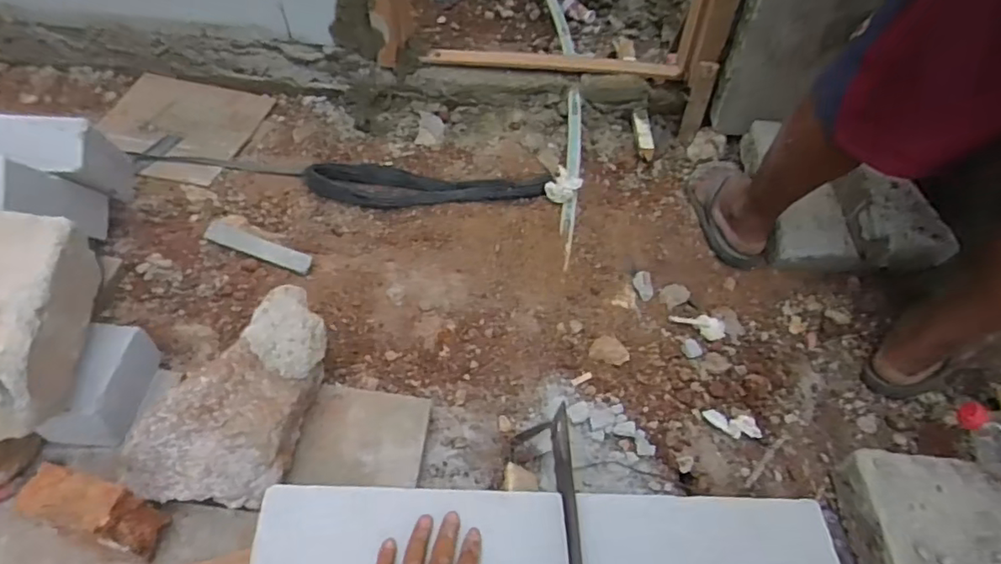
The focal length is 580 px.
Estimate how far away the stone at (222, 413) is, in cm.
64.0
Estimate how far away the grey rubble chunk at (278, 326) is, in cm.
70.5
